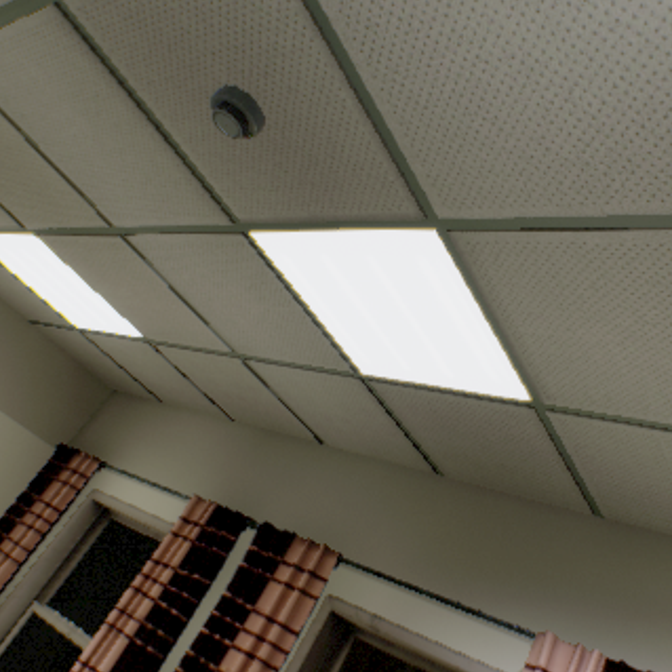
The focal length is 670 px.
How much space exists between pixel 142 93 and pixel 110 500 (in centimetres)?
391

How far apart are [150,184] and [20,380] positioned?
12.7 ft

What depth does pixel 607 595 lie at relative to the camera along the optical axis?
9.90ft

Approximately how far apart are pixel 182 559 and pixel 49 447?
98.7 inches

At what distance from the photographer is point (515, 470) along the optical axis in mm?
3350

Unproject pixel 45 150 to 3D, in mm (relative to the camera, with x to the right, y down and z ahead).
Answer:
(-1268, -834, 3256)

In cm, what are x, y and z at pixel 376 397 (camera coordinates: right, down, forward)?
(23, 32, 355)

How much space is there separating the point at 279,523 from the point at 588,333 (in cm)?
289

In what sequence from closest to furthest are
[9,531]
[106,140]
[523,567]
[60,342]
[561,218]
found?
[561,218], [106,140], [523,567], [9,531], [60,342]

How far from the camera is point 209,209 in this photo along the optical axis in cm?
287

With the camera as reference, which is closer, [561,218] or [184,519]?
[561,218]

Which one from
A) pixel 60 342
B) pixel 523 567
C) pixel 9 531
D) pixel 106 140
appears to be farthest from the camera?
pixel 60 342

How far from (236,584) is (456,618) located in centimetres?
138

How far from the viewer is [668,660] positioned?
2.70 meters

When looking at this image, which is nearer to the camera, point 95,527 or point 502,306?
point 502,306

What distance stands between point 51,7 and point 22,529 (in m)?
4.52

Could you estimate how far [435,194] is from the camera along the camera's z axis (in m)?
2.02

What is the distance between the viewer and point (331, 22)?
1.72 metres

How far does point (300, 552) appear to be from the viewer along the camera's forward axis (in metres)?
3.97

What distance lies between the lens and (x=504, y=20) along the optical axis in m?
1.43

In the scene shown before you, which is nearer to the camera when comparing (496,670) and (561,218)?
(561,218)

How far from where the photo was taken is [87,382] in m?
6.61

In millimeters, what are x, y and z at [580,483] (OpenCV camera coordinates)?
(1181, 708, 3098)
